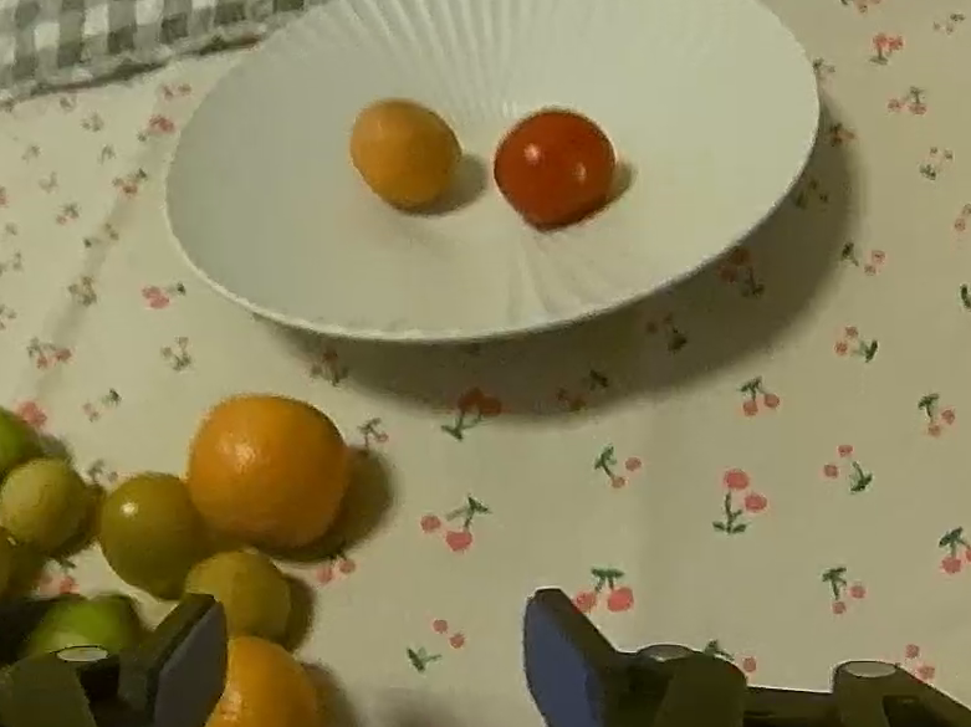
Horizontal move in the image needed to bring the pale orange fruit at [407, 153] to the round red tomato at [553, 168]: right.
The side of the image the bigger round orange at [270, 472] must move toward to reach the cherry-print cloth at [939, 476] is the right.
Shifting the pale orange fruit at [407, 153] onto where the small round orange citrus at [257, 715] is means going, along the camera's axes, 34 millimeters left, 145 millimeters down and 108 millimeters back.
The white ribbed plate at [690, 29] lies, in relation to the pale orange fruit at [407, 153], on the right side of it in the image.
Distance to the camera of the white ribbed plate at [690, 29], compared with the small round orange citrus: farther.
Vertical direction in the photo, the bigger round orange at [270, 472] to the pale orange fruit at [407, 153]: up.
